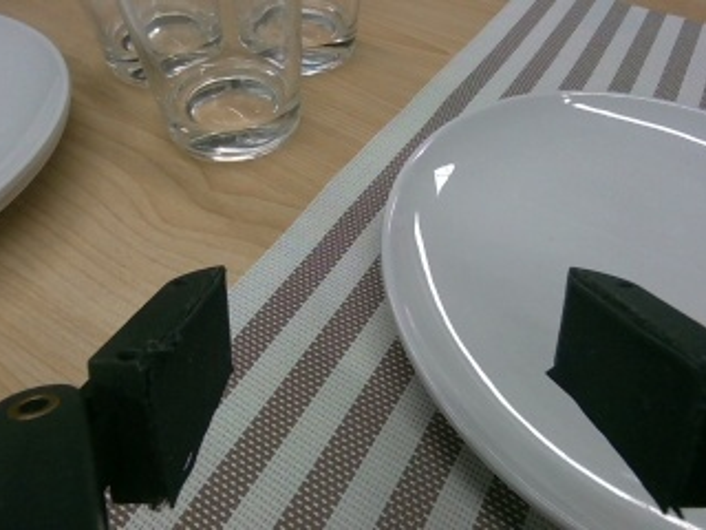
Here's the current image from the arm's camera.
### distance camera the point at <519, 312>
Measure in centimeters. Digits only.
16.5

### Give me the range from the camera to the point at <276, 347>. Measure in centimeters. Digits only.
15.9

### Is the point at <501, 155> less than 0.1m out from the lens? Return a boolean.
False

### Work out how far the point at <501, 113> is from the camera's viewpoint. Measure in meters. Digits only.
0.213

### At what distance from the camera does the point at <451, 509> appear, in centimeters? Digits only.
13.0

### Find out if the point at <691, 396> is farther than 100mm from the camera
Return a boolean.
False

